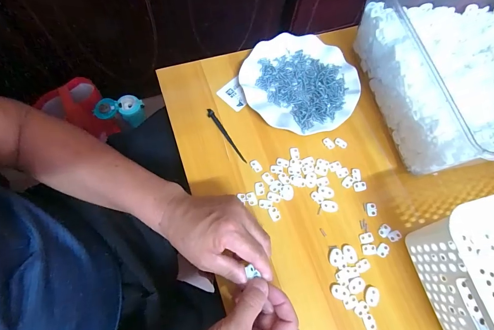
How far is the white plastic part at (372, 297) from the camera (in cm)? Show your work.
Edges: (372, 286), (372, 306)
Physical size ≈ 2.7 cm
Apparent size = 306 - 286 = 20 px
Focal length ≈ 280 px
Distance = focal length · physical size / apparent size = 280 · 2.7 / 20 = 37.8 cm
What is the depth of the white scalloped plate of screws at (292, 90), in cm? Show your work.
Edges: (239, 83), (360, 83)
Physical size ≈ 19.7 cm
Apparent size = 360 - 239 = 121 px
Distance = focal length · physical size / apparent size = 280 · 19.7 / 121 = 45.6 cm
